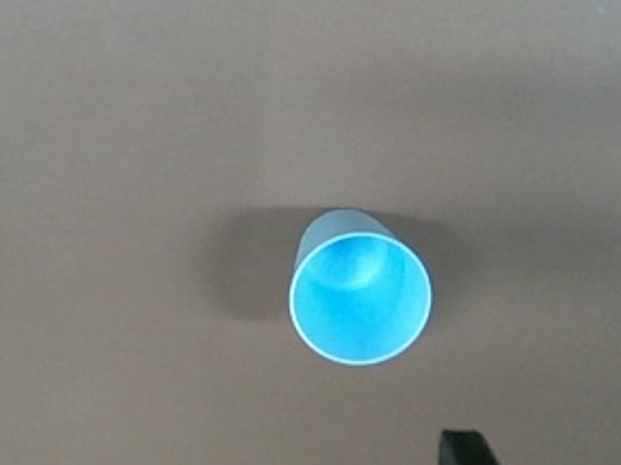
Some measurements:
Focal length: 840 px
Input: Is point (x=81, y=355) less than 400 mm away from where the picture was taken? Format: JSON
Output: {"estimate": false}
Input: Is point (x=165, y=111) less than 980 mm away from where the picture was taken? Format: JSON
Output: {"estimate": true}
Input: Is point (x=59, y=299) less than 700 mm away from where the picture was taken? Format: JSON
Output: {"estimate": true}
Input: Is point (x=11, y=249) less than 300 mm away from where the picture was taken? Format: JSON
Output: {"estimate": false}
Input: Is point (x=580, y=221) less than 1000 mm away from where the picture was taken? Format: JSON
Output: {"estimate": true}
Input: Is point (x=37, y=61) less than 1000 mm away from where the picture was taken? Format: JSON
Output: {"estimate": true}
